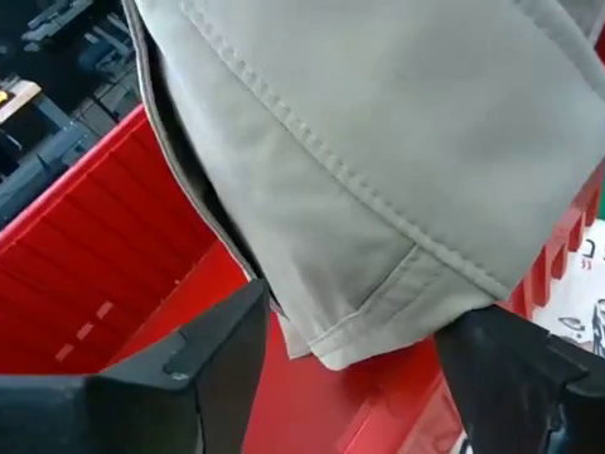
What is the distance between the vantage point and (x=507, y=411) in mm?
72

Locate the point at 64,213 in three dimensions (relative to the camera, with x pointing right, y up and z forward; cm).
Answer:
(-25.5, 1.4, 44.3)

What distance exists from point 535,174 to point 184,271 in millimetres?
524

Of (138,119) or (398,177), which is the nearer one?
(398,177)

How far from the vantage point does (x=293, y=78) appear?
9.1 centimetres

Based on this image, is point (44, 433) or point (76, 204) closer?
point (44, 433)

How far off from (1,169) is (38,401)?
2.890 m

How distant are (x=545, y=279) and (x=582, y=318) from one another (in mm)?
73

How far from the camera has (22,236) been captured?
0.422 meters

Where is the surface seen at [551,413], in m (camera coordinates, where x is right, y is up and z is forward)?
(0.038, -0.029, 0.061)

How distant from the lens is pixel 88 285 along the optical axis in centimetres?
48.4

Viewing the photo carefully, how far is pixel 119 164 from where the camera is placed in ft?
1.523

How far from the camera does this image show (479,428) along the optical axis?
83 mm

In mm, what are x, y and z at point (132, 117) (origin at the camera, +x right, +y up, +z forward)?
(-190, 122, 463)

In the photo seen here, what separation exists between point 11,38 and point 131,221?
267.0cm

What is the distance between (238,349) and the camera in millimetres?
69

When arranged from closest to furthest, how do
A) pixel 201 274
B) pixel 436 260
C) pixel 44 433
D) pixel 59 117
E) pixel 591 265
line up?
pixel 44 433 < pixel 436 260 < pixel 591 265 < pixel 201 274 < pixel 59 117

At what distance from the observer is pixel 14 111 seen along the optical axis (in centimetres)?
221.8

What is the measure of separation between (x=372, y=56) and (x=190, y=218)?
48.6cm

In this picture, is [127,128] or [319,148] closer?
[319,148]

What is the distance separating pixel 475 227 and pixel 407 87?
0.034 metres

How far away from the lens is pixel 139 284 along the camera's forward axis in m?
0.526

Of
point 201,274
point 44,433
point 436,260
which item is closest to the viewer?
point 44,433
